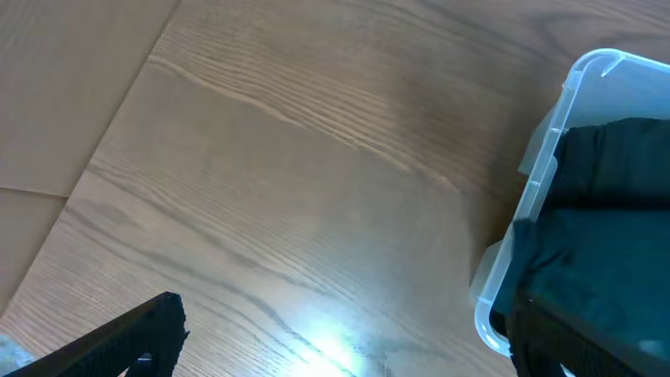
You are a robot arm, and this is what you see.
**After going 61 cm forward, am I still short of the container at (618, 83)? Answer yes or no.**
No

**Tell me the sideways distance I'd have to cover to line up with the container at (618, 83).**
268 mm right

